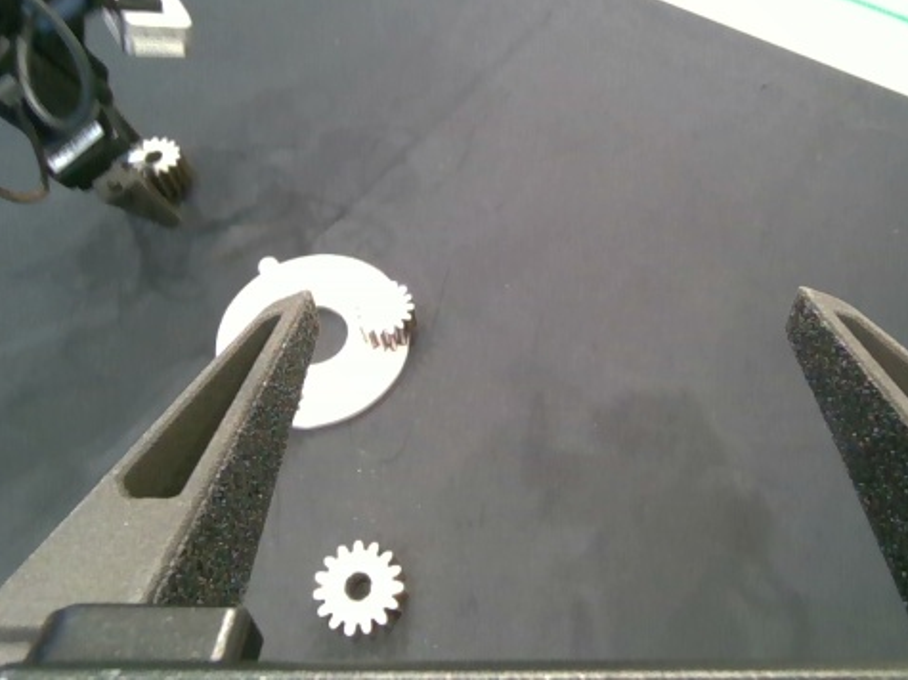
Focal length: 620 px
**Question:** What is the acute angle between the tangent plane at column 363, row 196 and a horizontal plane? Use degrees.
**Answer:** 0°

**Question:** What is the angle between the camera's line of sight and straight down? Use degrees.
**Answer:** 28°

